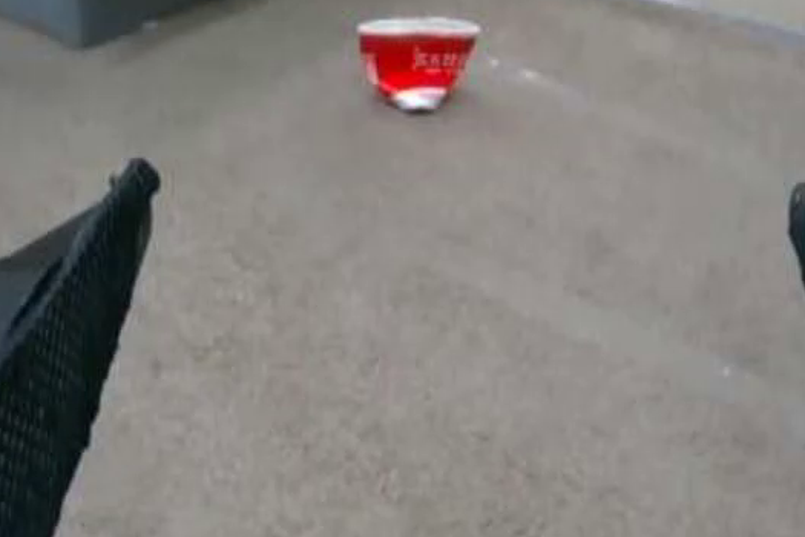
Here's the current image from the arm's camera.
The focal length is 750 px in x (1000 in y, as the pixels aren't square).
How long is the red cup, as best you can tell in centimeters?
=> 12.8
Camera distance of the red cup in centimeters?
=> 95.1
